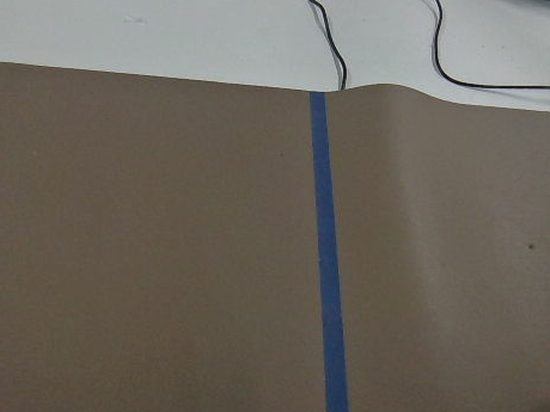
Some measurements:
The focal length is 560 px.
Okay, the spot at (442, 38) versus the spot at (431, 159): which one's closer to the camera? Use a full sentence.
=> For the spot at (442, 38) versus the spot at (431, 159), closer to the camera is the spot at (431, 159).
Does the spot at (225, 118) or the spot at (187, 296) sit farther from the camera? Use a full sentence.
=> Seen from the camera, of the spot at (225, 118) and the spot at (187, 296) the further one is the spot at (225, 118).
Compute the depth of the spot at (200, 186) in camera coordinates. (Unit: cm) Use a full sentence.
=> In camera coordinates, the spot at (200, 186) has a depth of 31.4 centimeters.
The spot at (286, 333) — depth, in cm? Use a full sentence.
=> The photo places the spot at (286, 333) at a depth of 26.7 centimeters.
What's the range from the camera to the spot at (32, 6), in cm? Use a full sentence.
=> Looking through the camera, the spot at (32, 6) is about 55.1 centimeters away.
